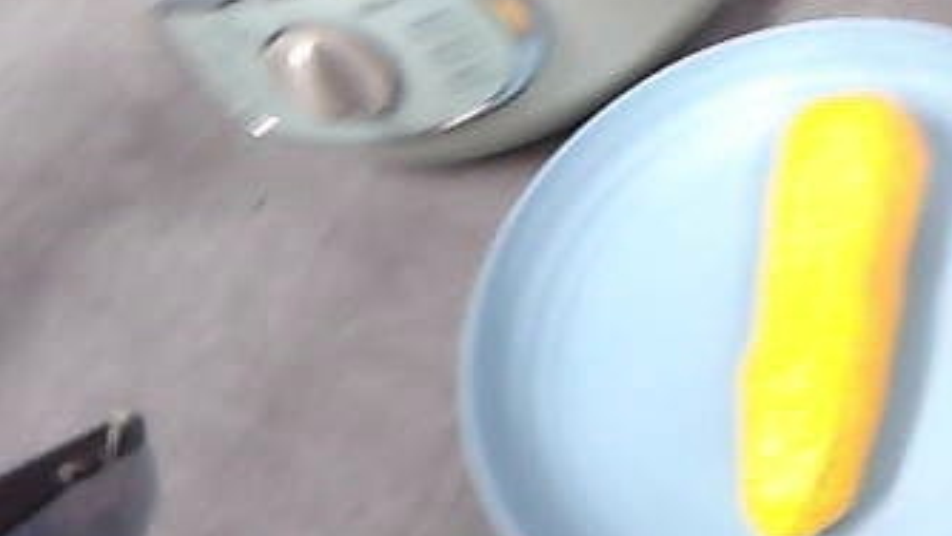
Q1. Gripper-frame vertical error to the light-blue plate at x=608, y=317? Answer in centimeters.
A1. 10.6 centimeters down

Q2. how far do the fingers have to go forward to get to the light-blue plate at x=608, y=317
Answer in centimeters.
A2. 24.4 centimeters

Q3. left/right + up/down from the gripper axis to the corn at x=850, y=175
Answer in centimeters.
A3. 6.7 centimeters right, then 4.8 centimeters down

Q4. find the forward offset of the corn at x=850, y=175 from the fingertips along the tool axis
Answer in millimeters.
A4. 215 millimeters

